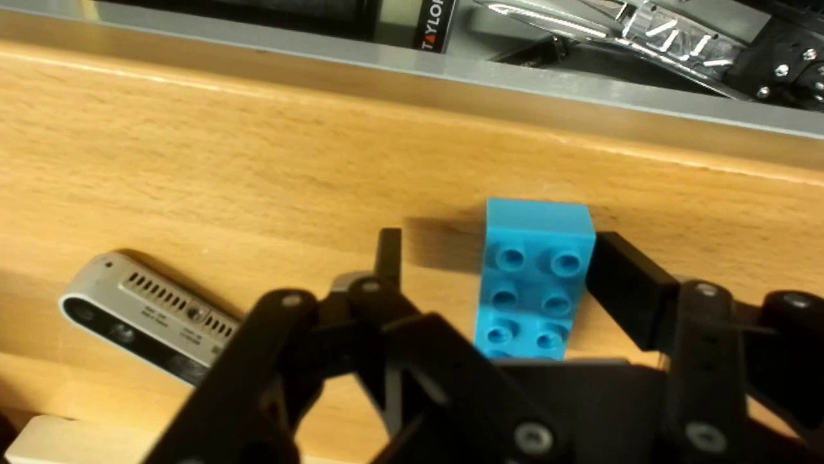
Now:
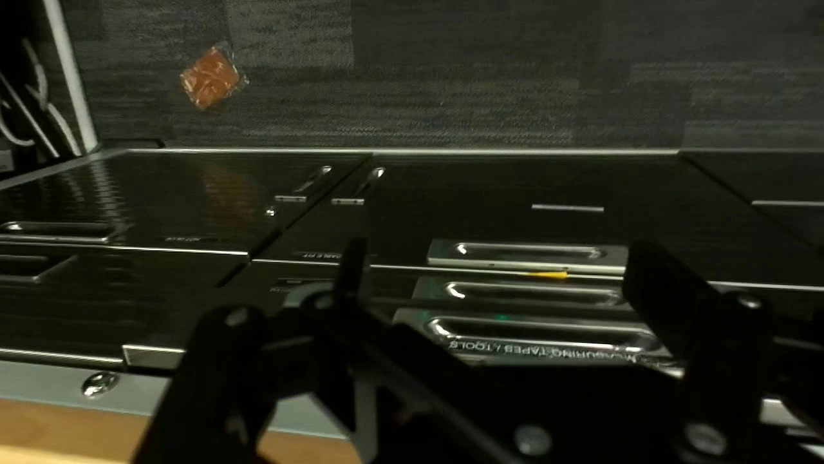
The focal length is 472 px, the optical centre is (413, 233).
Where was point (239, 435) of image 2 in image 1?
on the gripper
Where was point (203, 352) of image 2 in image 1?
on the gripper
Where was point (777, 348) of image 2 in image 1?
on the gripper
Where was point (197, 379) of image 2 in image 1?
on the gripper
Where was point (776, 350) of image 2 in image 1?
on the gripper
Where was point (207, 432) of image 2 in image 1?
on the gripper
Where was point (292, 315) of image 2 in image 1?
on the gripper
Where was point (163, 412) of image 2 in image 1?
on the gripper
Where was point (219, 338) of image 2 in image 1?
on the gripper
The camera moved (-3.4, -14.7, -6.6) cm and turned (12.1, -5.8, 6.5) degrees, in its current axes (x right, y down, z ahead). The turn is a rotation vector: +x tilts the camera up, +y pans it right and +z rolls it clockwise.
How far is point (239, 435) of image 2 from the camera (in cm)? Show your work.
Same point in image 1: it moves with the camera, so can't triangulate
Depth ~ 7.9 cm
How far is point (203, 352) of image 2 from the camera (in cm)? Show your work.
Same point in image 1: it moves with the camera, so can't triangulate
Depth ~ 9.5 cm
